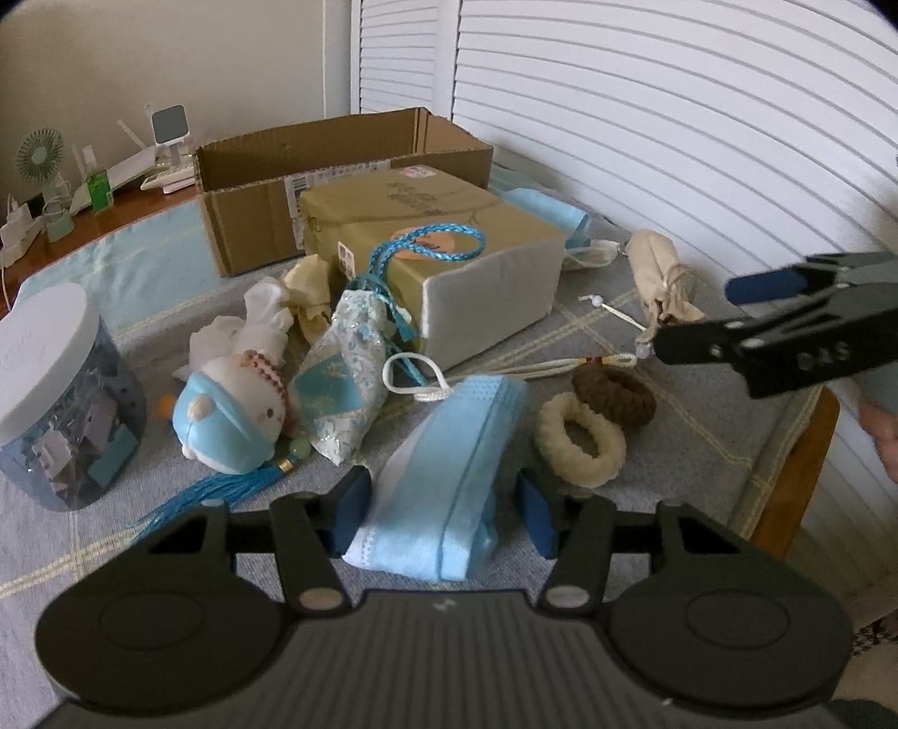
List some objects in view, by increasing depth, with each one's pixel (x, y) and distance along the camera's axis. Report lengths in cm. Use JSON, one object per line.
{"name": "plush doll", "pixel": [230, 414], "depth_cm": 13.9}
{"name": "blue tassel", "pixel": [233, 489], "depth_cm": 15.5}
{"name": "cream hair tie", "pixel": [566, 458], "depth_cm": 16.3}
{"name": "brown hair tie", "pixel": [614, 393], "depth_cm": 17.3}
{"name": "cardboard box", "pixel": [458, 310], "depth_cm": 18.7}
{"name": "beige drawstring pouch", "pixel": [660, 276], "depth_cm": 20.1}
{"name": "beige drawstring pouch", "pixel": [306, 284], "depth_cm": 20.6}
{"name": "cardboard box", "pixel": [251, 185], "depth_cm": 22.3}

